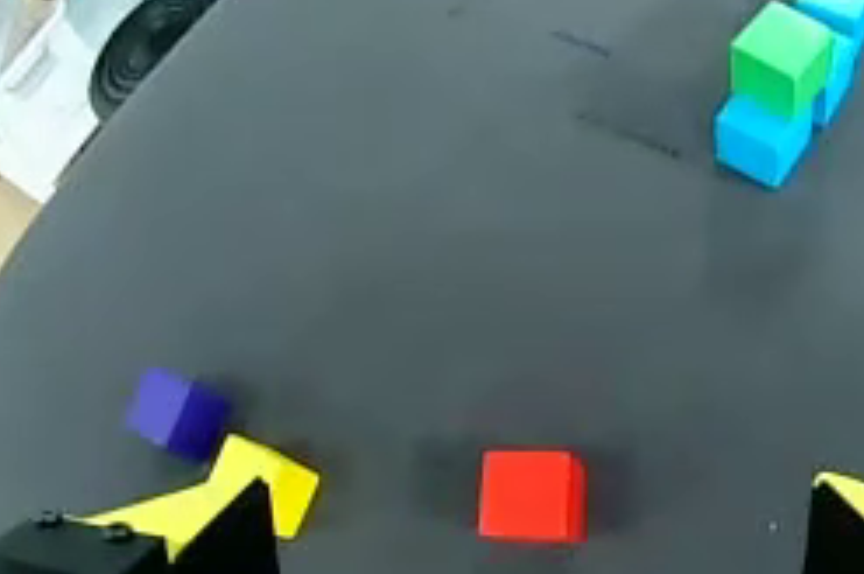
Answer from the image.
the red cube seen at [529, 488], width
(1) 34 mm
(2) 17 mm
(1) 34 mm
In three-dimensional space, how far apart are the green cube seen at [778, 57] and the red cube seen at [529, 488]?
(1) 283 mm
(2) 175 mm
(2) 175 mm
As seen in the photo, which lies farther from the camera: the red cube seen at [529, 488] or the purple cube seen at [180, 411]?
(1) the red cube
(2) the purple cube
(2) the purple cube
